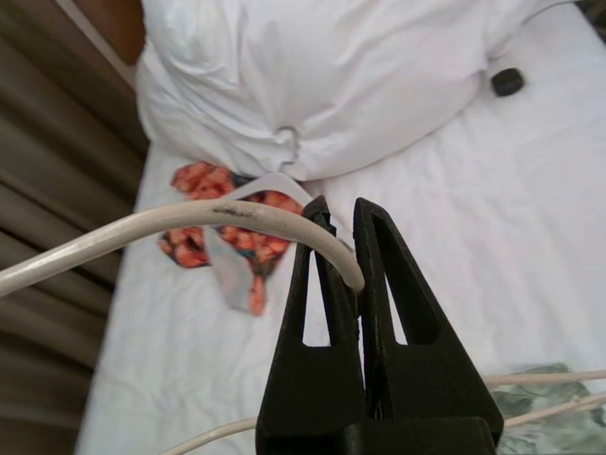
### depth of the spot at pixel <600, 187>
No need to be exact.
About 0.7 meters.

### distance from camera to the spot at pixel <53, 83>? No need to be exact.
About 1.8 meters.

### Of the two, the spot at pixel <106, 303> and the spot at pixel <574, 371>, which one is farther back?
The spot at pixel <106, 303>.

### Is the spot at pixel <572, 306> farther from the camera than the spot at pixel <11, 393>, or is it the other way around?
The spot at pixel <11, 393>.

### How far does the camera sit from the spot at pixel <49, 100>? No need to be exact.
About 1.7 meters.

